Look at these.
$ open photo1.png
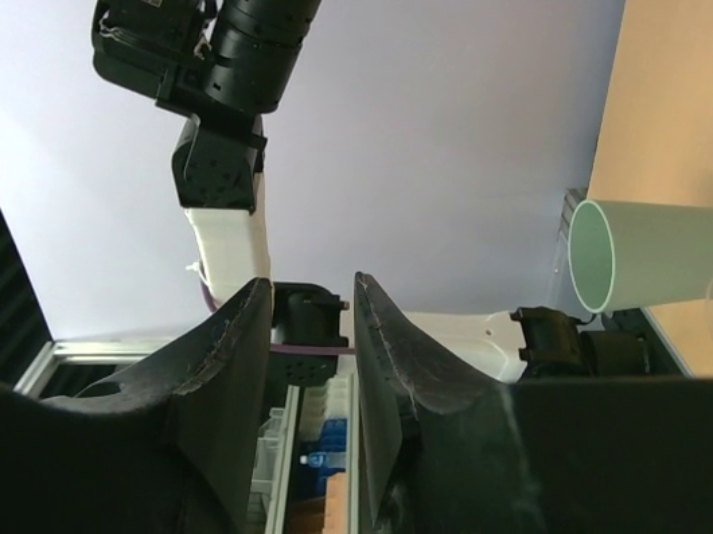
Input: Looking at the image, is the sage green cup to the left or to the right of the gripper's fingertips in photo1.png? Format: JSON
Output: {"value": "right"}
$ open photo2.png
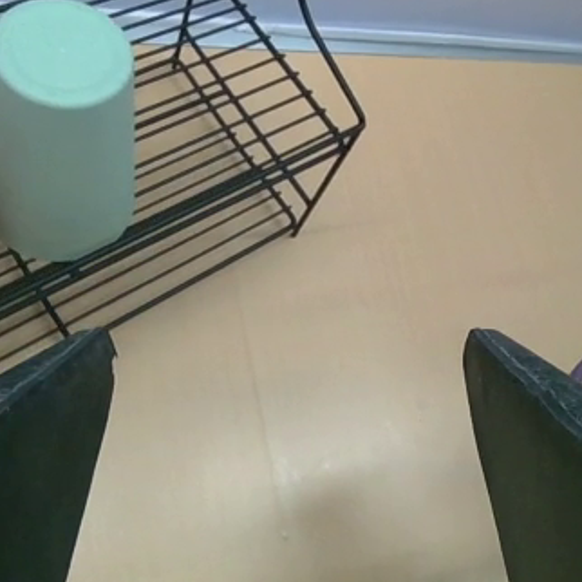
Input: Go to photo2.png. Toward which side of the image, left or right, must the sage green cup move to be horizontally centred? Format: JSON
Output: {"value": "right"}
